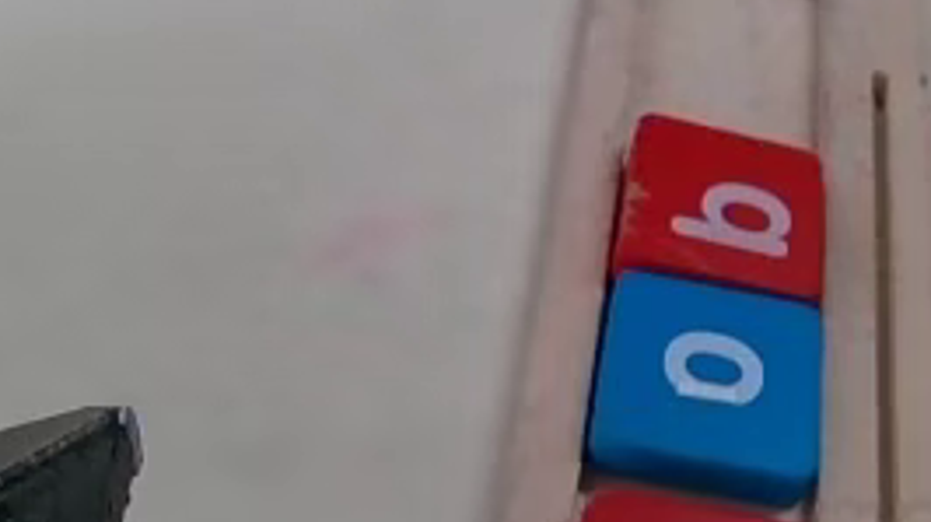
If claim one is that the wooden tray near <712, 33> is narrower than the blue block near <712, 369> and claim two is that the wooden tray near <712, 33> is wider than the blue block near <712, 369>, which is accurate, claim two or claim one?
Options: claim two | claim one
claim two

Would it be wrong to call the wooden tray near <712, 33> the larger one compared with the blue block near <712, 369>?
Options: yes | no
no

